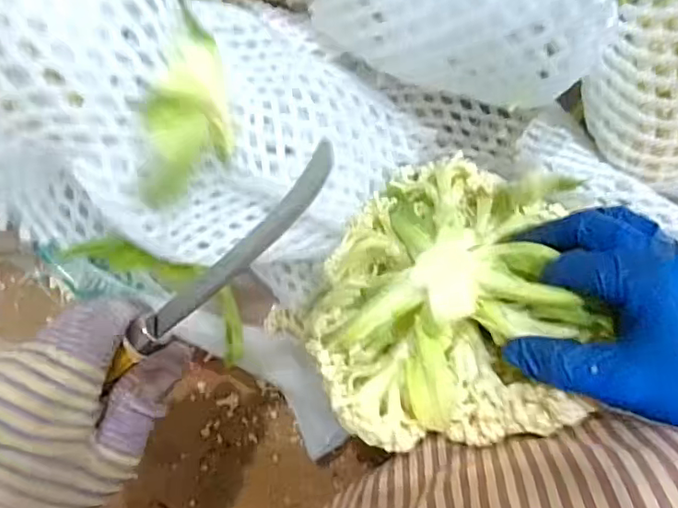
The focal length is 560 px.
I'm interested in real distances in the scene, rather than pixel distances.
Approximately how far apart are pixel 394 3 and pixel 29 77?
0.581 feet

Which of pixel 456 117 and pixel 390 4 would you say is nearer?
pixel 390 4

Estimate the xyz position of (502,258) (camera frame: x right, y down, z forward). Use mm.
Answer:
(87, 2, 292)

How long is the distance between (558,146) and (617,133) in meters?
0.034

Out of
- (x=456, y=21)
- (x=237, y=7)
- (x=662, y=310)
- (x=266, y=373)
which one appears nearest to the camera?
(x=662, y=310)

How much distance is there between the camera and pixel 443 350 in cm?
28.1

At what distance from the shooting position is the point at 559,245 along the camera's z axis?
0.283 metres

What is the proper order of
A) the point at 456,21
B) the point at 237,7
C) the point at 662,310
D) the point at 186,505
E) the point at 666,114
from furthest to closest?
the point at 186,505 > the point at 237,7 > the point at 666,114 > the point at 456,21 > the point at 662,310

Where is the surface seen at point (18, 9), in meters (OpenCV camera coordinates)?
(-0.142, -0.109, 0.259)

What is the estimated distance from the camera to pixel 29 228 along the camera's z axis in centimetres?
30.5

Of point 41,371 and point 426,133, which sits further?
point 426,133

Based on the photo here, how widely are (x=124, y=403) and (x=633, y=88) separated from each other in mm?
300

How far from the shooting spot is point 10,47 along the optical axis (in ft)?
0.852

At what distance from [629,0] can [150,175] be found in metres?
0.267

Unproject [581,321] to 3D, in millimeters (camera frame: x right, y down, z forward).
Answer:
(116, 32, 260)

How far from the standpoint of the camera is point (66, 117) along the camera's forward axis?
279 millimetres

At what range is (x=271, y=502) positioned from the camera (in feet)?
1.418

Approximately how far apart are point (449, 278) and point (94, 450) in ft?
0.581

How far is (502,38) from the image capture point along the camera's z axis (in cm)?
26.3

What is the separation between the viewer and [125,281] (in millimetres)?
373

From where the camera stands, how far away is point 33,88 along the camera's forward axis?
26.8 centimetres

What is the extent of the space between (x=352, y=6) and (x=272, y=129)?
8.2cm

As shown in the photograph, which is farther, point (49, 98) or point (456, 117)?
point (456, 117)
